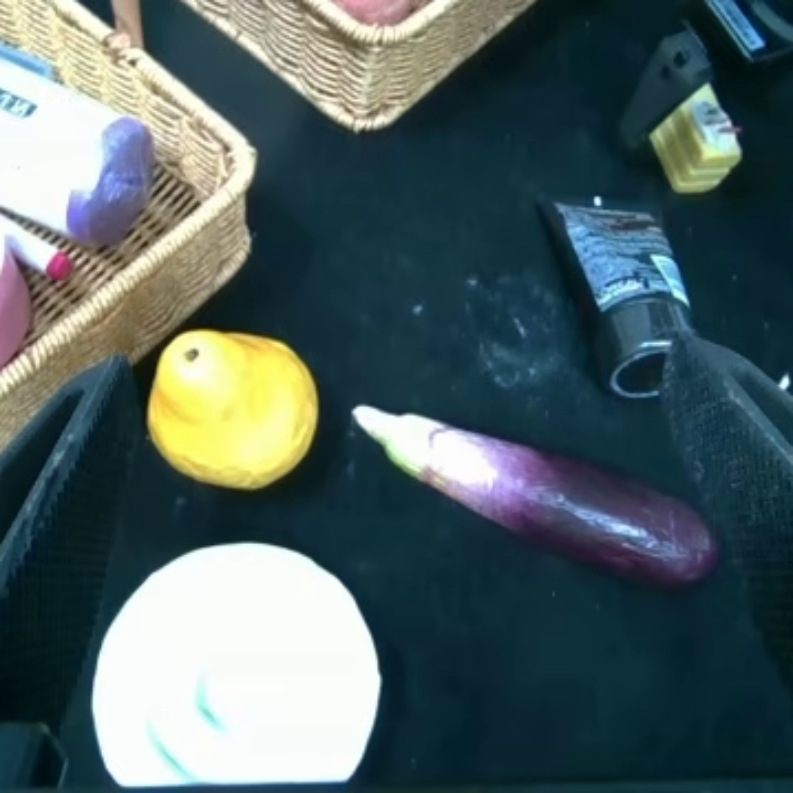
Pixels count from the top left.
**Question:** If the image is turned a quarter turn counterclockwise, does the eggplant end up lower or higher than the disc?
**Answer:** Higher.

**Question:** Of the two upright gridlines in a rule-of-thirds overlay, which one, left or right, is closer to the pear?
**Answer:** Left.

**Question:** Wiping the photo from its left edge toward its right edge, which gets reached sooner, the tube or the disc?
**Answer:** The disc.

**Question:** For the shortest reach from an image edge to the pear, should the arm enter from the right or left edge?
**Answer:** Left.

